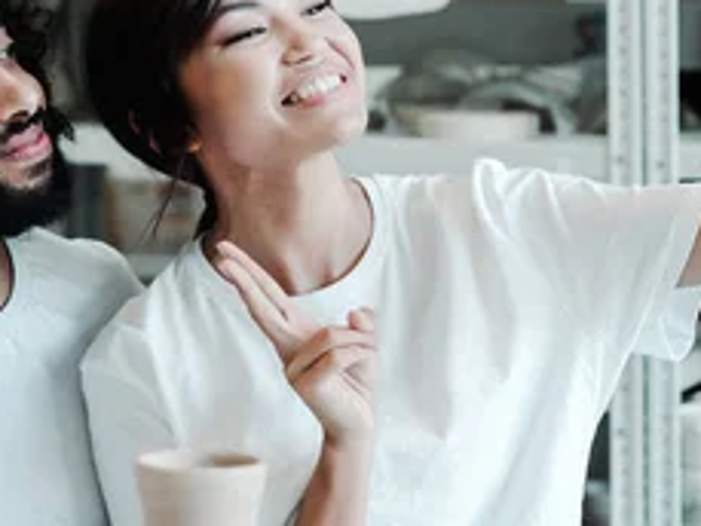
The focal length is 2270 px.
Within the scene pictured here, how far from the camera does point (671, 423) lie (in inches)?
113

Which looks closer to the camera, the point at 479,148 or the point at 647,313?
the point at 647,313

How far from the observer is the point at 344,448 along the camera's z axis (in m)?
1.74

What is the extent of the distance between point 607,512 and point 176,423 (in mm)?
1368

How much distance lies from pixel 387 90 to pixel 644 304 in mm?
1324

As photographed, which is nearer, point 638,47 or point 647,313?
point 647,313

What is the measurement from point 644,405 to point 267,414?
1.08 meters

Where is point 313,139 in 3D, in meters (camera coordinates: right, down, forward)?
(-0.03, -0.10, 1.91)

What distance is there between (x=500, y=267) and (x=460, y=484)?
19 cm

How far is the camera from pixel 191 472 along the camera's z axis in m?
1.32

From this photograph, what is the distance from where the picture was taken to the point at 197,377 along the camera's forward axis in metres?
1.92

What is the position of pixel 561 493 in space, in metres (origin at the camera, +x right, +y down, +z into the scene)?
(0.18, 0.19, 1.93)

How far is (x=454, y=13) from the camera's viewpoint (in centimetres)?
355

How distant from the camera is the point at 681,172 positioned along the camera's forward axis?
114 inches

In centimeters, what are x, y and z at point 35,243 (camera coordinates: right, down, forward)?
(-30, -2, 217)

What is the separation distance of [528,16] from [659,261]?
5.24 ft

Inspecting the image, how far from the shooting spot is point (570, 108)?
3156 mm

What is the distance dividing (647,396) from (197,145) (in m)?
1.04

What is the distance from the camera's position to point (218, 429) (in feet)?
6.25

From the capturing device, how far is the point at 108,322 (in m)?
2.08

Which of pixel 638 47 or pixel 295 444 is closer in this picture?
pixel 295 444
